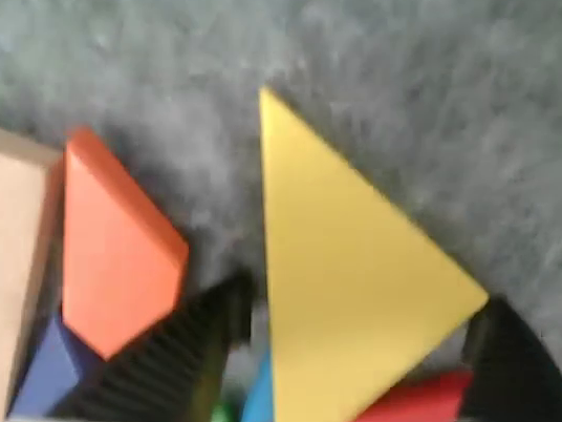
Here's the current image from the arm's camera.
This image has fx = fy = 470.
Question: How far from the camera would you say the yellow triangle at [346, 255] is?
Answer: About 0.098 m from the camera.

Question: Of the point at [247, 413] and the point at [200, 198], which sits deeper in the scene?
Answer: The point at [247, 413] is further away.

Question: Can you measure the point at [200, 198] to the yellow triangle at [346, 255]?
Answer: ~0.033 m

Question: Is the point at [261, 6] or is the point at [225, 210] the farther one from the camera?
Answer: The point at [225, 210], it's more distant.

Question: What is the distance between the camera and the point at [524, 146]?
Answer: 0.093 m from the camera.

